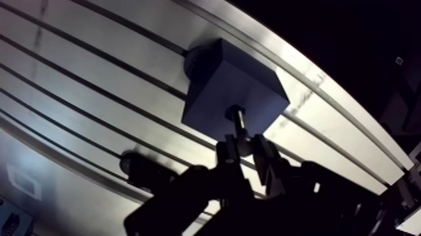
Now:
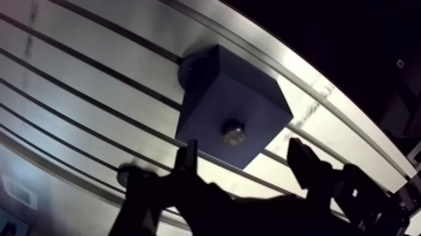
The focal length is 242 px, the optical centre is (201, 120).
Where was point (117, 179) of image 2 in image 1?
[120, 167]
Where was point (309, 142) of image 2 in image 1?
[304, 130]
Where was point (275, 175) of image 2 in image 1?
hidden
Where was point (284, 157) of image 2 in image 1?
[281, 145]
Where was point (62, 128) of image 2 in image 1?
[68, 116]
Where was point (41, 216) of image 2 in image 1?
[44, 206]
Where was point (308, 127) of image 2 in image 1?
[302, 114]
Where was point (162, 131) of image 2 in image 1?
[166, 119]
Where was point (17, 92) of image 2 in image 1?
[25, 82]
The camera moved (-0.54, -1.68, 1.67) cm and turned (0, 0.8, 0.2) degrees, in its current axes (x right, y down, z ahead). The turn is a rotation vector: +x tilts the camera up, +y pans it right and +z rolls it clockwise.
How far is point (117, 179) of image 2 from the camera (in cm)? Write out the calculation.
Same point in image 1: (120, 167)
Lens distortion: too large to triangulate
Depth by eye ≈ 34.4 cm
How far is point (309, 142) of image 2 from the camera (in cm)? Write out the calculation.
Same point in image 1: (304, 130)
Lens distortion: too large to triangulate
Depth by eye ≈ 29.7 cm
